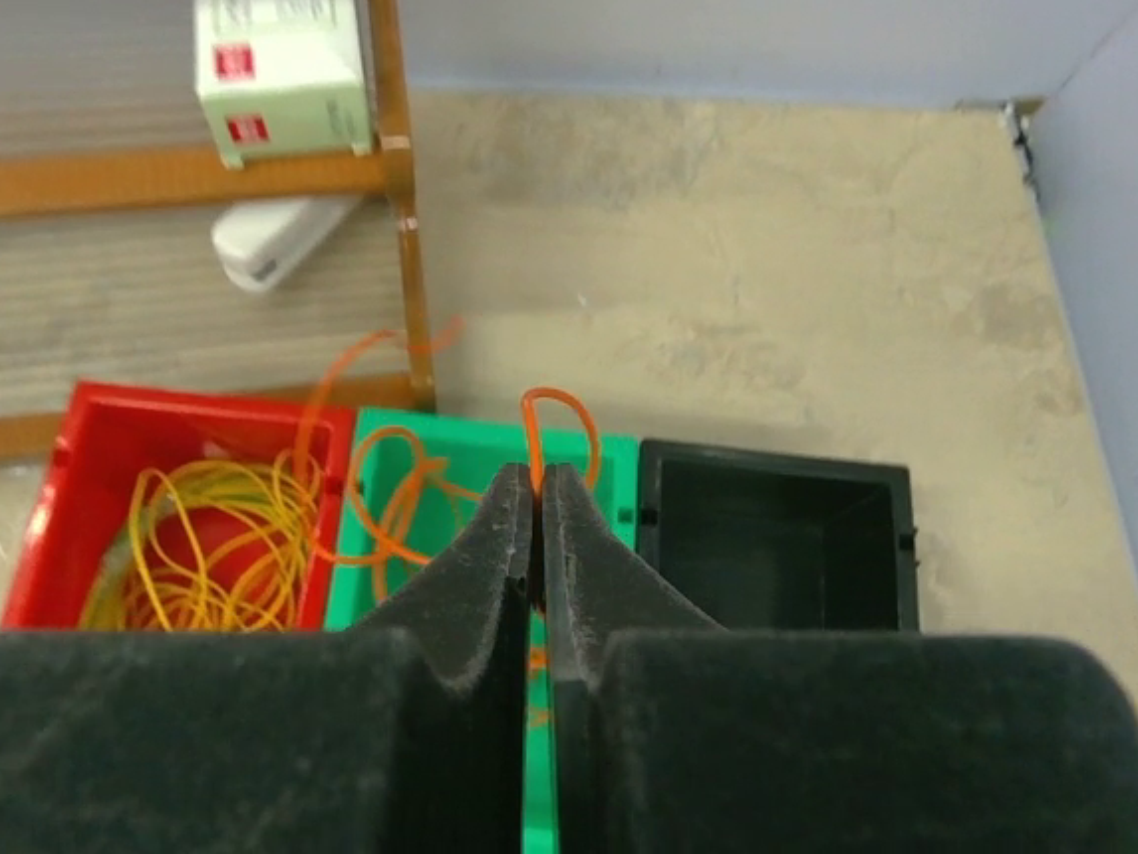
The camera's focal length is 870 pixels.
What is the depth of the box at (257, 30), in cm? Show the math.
Actual size ≈ 5.5 cm
Opposite edges: (195, 37), (357, 19)
Size in the image = √((357 - 195)² + (37 - 19)²) = 163 px
Distance from the camera = focal length × actual size / size in the image = 870 × 5.5 / 163 = 29.4 cm
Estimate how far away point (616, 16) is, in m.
0.49
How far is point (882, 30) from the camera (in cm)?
50.6
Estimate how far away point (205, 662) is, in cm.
3.4
